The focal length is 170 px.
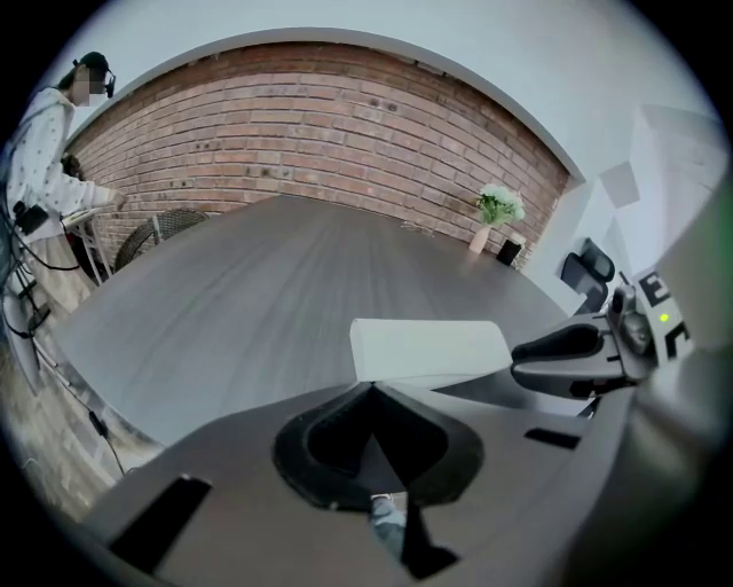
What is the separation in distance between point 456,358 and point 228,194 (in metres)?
1.01

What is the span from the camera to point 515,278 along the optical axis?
573mm

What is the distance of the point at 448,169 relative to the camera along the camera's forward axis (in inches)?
23.92

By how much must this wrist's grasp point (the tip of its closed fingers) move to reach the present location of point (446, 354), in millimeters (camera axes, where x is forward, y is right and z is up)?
(27, 58, 1)

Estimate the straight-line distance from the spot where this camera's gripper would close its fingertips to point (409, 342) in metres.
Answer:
0.04

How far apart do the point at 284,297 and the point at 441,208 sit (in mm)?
782

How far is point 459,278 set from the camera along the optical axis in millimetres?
363

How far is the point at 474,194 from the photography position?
2.183 feet

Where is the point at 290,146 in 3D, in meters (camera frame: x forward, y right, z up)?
(0.533, -0.316, 0.592)

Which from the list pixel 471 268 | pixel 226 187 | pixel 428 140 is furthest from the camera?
pixel 226 187

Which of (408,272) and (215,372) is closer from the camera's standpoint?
(215,372)

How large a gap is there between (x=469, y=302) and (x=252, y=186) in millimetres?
906

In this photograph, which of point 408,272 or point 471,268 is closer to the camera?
point 408,272

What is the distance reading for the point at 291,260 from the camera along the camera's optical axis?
24.0 centimetres

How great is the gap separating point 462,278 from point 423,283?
0.14m

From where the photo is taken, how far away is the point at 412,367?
12.7 cm

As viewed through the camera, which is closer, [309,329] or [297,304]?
[309,329]

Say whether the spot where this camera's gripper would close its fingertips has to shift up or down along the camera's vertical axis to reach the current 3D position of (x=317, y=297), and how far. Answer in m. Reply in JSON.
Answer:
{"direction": "up", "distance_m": 0.049}

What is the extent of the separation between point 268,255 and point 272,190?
616 millimetres

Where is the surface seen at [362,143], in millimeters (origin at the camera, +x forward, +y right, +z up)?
(551, -26, 585)

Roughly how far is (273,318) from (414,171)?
75.8 cm

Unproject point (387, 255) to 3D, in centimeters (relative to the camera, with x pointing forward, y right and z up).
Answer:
(34.9, 3.8, 8.0)

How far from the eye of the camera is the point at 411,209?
711 mm

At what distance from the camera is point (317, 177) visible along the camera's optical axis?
2.025 ft

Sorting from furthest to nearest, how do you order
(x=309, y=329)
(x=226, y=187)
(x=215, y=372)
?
1. (x=226, y=187)
2. (x=309, y=329)
3. (x=215, y=372)

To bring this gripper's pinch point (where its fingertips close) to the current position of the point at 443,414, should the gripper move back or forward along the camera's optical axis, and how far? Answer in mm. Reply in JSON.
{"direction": "back", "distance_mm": 49}

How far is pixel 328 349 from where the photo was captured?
143mm
